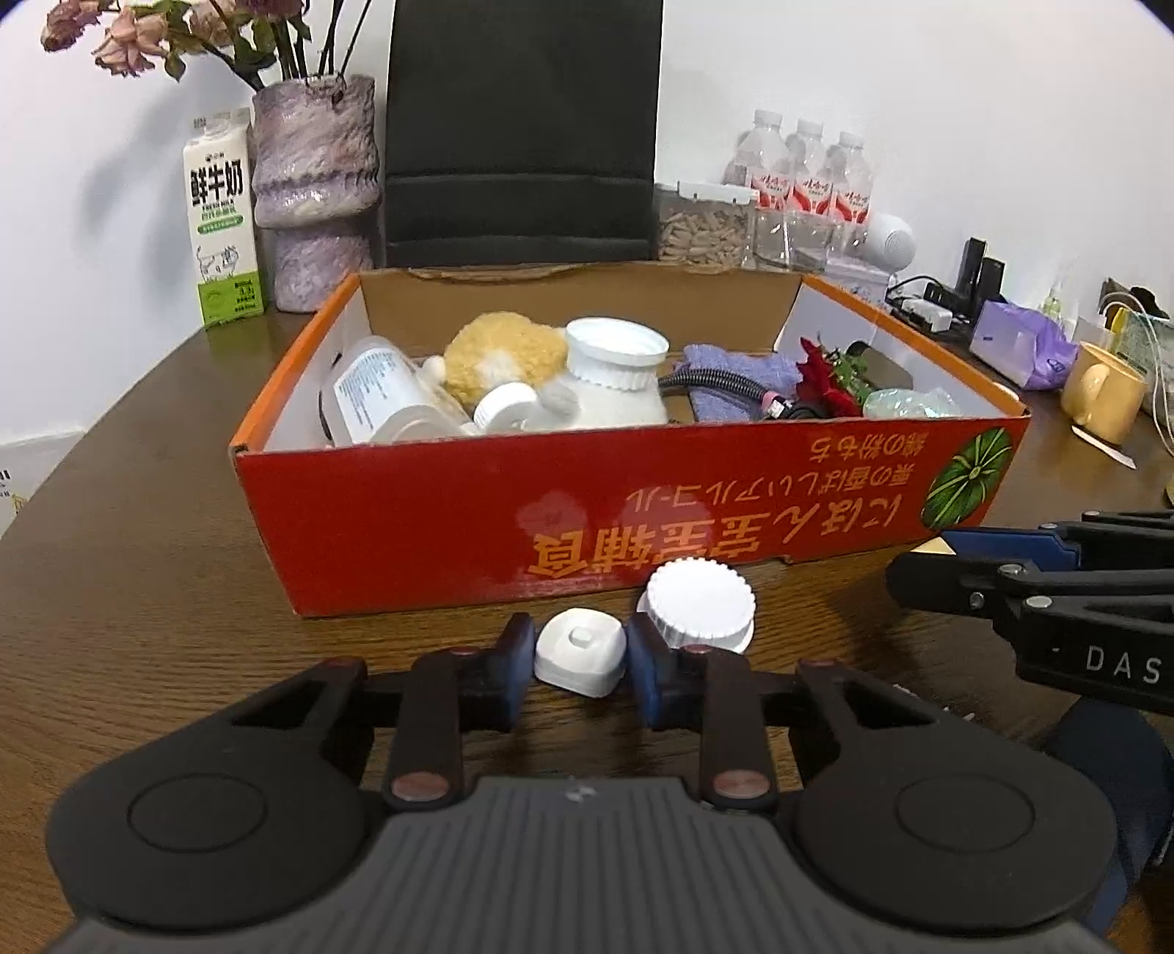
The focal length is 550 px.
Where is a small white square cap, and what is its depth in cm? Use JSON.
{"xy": [580, 655], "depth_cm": 16.6}
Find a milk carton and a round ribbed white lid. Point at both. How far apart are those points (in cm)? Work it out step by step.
Milk carton: pixel (224, 228), depth: about 42.8 cm
Round ribbed white lid: pixel (701, 604), depth: about 17.6 cm
Gap across the image: about 51.0 cm
Depth gap = 42.8 - 17.6 = 25.2 cm
Straight-line distance = sqrt(gap across the image^2 + depth gap^2) = sqrt(51.0^2 + 25.2^2) = 56.9 cm
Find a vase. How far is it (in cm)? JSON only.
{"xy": [316, 191], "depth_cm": 41.0}
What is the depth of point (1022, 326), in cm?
43.4
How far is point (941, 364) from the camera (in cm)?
25.6
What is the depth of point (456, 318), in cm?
34.9
